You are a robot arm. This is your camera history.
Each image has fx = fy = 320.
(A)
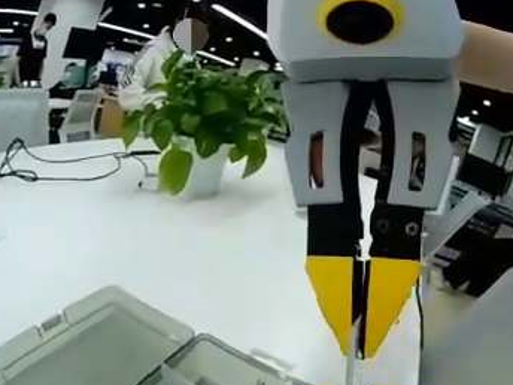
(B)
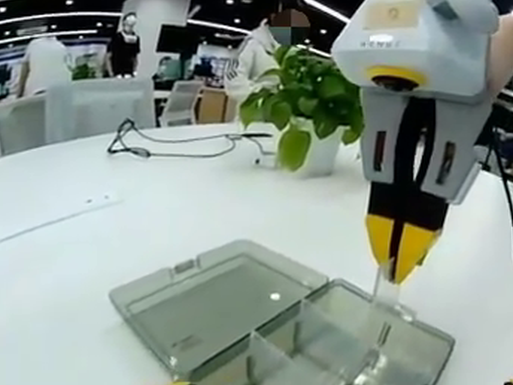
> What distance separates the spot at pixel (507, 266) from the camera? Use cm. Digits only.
38.8
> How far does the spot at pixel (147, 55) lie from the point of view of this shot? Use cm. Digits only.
452.2
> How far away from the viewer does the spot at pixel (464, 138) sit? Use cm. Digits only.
14.5
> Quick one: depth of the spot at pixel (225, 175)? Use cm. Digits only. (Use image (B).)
65.2
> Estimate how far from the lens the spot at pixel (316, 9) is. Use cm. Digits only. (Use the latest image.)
456.3
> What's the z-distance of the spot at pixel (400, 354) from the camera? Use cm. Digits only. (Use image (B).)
21.0
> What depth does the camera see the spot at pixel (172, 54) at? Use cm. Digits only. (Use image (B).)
350.3
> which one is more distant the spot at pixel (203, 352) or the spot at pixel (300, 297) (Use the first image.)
spot at pixel (300, 297)
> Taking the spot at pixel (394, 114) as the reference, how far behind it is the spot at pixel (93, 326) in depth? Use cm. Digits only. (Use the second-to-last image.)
10.7
